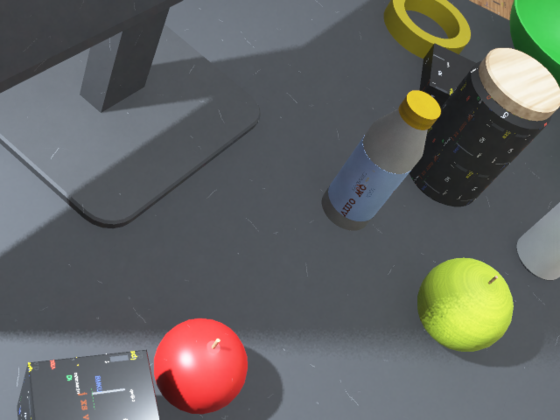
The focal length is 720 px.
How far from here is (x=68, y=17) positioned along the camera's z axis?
17.86 inches

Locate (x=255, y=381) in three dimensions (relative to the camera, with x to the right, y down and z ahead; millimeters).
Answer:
(-18, 126, 532)

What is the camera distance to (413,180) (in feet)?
2.346

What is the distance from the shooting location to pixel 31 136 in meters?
0.573

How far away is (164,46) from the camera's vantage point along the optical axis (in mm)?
690

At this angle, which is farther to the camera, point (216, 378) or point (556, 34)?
point (556, 34)

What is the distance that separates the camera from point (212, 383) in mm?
462

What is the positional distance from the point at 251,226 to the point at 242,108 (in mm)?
127

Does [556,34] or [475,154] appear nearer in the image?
[475,154]

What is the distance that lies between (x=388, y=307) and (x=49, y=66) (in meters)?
0.333

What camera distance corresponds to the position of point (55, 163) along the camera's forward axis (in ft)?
1.857

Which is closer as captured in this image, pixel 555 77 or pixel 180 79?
pixel 180 79

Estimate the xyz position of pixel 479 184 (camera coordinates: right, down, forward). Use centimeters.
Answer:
(19.0, -2.5, 68.9)

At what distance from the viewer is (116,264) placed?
545 mm

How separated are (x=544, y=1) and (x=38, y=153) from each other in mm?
716

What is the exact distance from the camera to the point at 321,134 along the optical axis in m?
0.714
